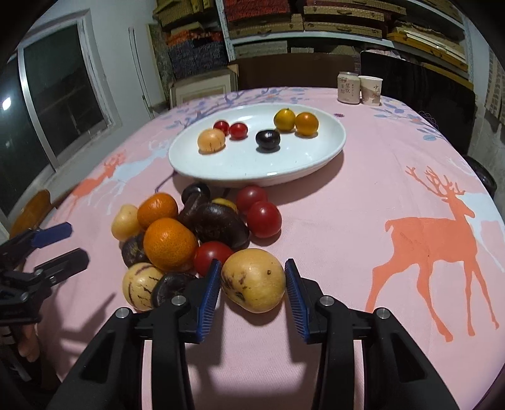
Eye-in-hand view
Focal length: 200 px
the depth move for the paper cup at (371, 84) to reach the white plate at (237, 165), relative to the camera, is closer
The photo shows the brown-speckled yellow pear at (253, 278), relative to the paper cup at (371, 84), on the left.
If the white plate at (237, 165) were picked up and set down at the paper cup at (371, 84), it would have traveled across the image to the right.
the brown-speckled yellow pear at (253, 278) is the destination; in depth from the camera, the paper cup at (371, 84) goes closer
